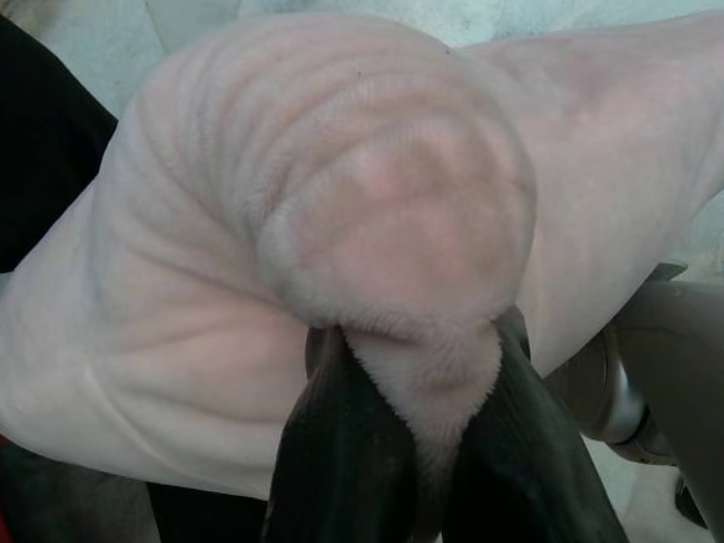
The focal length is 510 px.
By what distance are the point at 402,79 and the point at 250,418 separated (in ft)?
0.287

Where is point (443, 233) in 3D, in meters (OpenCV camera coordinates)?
(0.010, -0.005, 0.060)

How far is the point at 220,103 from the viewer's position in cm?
9.7

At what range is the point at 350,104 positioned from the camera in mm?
71

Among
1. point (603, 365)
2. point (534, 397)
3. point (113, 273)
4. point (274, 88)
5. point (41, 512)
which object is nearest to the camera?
point (534, 397)

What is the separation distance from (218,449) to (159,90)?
3.38 inches

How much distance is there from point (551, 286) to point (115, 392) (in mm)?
117

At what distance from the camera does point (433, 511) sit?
2.43 inches

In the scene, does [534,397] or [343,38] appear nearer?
[534,397]

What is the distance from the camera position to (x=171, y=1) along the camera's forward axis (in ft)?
2.367

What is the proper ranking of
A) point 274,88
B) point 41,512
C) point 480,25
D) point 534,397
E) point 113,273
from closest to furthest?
point 534,397 → point 274,88 → point 113,273 → point 480,25 → point 41,512

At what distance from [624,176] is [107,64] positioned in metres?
0.782

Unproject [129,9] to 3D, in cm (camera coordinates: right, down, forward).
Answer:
(-33.1, -37.4, 73.3)

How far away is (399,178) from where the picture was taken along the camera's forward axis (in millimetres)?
61

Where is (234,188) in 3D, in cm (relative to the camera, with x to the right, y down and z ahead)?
(-2.3, -1.5, 9.2)

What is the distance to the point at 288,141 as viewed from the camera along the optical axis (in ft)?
0.247

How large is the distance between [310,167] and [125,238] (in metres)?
0.076

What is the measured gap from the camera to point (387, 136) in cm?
6.4

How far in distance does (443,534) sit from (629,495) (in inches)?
29.24

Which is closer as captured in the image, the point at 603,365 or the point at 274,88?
the point at 274,88

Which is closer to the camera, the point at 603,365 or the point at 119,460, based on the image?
the point at 119,460

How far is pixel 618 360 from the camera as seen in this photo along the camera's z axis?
27.5 cm

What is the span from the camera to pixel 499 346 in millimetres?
59
